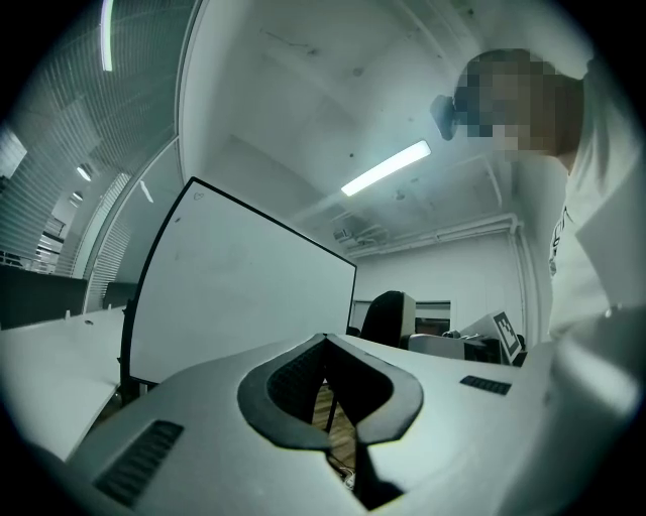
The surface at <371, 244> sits 330 centimeters from the camera.
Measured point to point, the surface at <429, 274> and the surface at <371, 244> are 136 centimeters apart.
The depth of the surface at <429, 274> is 241 centimeters.
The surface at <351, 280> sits 115 centimeters from the camera.
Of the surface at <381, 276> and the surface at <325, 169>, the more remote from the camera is the surface at <381, 276>.
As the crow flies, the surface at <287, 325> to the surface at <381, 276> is 281 centimeters.
